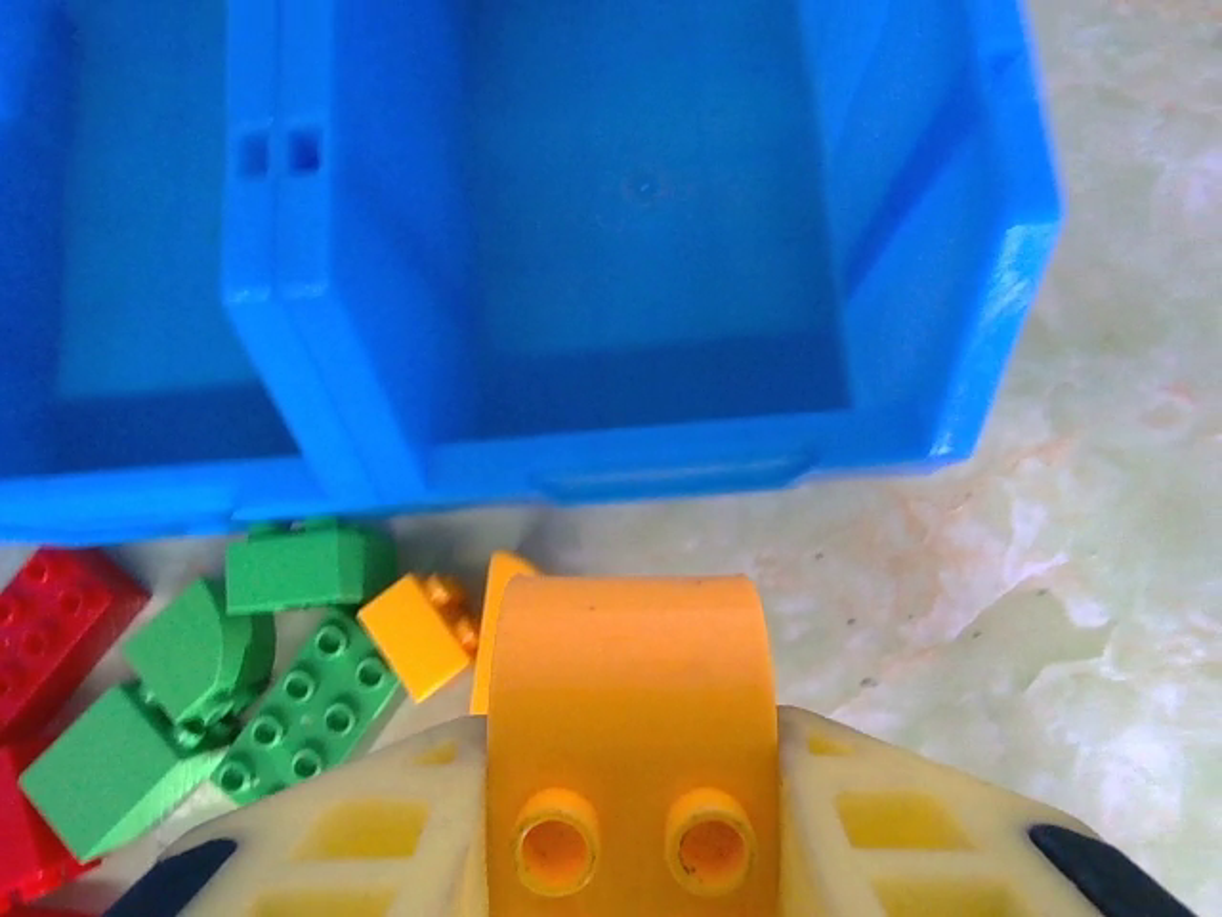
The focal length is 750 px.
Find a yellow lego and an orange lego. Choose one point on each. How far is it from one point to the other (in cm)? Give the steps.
Yellow lego: at (417, 621), depth ≈ 21.4 cm
Orange lego: at (621, 673), depth ≈ 7.7 cm
Gap across the image ≈ 6.3 cm
Depth gap = 21.4 − 7.7 = 13.7 cm
Distance = √(gap across the image² + depth gap²) = √(6.3² + 13.7²) = 15.1 cm
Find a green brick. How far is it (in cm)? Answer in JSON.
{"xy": [316, 564], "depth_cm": 20.2}
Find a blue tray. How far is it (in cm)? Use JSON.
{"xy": [354, 256], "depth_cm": 16.2}
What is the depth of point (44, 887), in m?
0.214
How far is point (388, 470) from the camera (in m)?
0.187
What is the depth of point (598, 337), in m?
0.255
